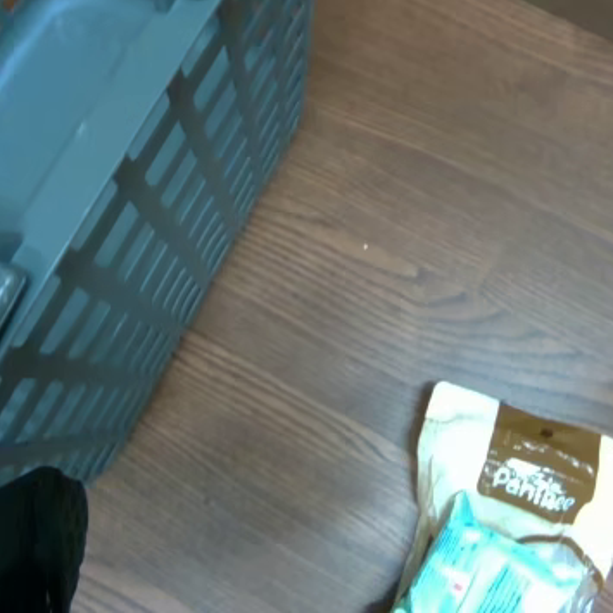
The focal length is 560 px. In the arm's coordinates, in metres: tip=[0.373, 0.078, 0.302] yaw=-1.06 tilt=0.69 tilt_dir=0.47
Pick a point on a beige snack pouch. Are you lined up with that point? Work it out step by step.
Beige snack pouch: pixel (527, 477)
Where the gripper would land if it went straight down: (329, 450)
Offset right in the image ≈ 0.125 m
Offset up in the image ≈ -0.015 m
Image right, in the arm's axes = (cos(yaw), sin(yaw)) = (cos(-1.06), sin(-1.06)) = (0.489, -0.872)
Image up, in the arm's axes = (-sin(yaw), cos(yaw)) = (0.872, 0.489)
Move = offset right * image right + offset up * image up = 0.125 * (0.489, -0.872) + (-0.015) * (0.872, 0.489) = (0.048, -0.116) m
New position = tip + move = (0.373, 0.078) + (0.048, -0.116) = (0.421, -0.038) m
Distance to move = sqrt(0.048^2 + (-0.116)^2) = 0.126 m
Lined up (within 0.02 m)? 0.126 >= 0.02, so no
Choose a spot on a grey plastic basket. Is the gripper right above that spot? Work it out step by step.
Grey plastic basket: pixel (44, 132)
Where the gripper would land if it went straight down: (329, 450)
Offset right in the image ≈ -0.223 m
Offset up in the image ≈ 0.235 m
Image right, in the arm's axes = (cos(yaw), sin(yaw)) = (cos(-1.06), sin(-1.06)) = (0.489, -0.872)
Image up, in the arm's axes = (-sin(yaw), cos(yaw)) = (0.872, 0.489)
Move = offset right * image right + offset up * image up = -0.223 * (0.489, -0.872) + 0.235 * (0.872, 0.489) = (0.096, 0.309) m
New position = tip + move = (0.373, 0.078) + (0.096, 0.309) = (0.469, 0.387) m
Distance to move = sqrt(0.096^2 + 0.309^2) = 0.324 m
Lined up (within 0.02 m)? 0.324 >= 0.02, so no
